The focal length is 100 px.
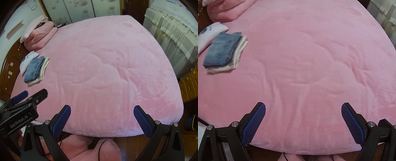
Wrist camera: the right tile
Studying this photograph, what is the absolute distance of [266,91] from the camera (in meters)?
0.477

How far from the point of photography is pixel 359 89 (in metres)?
0.442

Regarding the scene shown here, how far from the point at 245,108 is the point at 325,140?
39.4 cm

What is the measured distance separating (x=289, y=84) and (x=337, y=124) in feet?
0.951

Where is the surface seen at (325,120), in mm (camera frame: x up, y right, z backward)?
(-171, 118, -395)

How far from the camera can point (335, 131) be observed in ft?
1.216

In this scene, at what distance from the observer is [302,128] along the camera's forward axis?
15.38 inches

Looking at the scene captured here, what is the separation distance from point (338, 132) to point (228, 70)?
71.5cm

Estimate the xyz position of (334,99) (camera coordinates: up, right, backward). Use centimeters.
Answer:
(-8.5, 16.8, -43.4)

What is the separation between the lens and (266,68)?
21.28 inches

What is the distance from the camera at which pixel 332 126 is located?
38.1cm

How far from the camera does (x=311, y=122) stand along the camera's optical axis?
0.398 metres

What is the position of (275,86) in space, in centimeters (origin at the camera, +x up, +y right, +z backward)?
(-2.8, -10.3, -49.0)

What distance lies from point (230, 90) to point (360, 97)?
2.265ft

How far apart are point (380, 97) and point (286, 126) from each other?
497 mm

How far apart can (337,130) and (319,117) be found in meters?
0.098

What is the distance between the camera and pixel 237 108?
443mm

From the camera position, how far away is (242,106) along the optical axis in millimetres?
448
